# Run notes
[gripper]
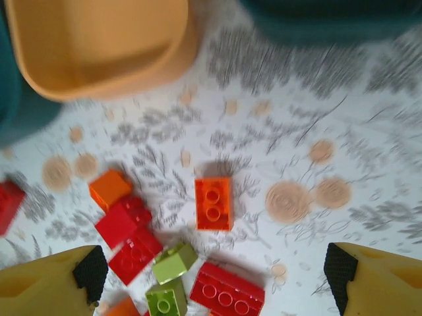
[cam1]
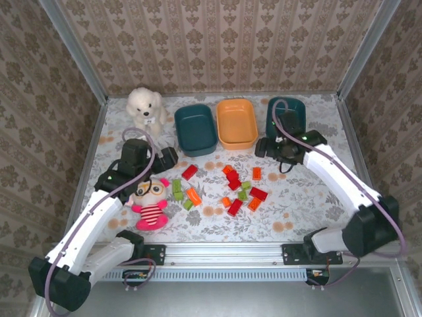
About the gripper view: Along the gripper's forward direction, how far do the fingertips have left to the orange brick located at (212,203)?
0.128 metres

